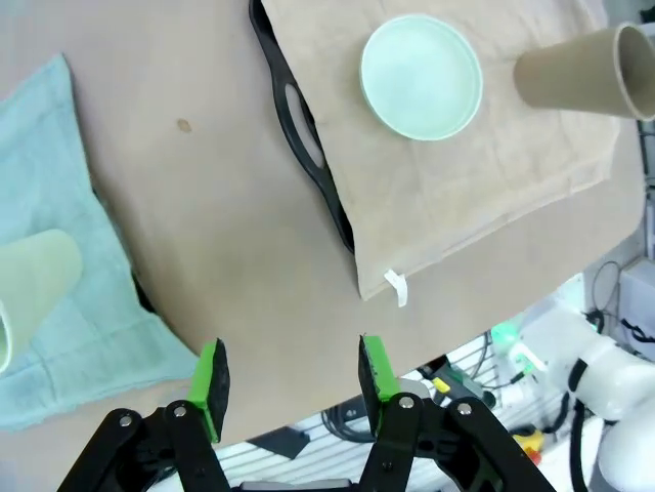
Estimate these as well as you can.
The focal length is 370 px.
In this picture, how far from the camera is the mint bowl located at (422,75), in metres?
around 0.290 metres

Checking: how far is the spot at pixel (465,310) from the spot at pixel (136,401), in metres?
around 0.416 metres

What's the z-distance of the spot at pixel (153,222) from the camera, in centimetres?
around 34.2 centimetres

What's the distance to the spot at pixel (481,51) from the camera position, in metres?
around 0.335 metres

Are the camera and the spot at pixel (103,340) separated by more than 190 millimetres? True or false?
true

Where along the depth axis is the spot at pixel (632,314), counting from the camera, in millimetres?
around 1558 millimetres

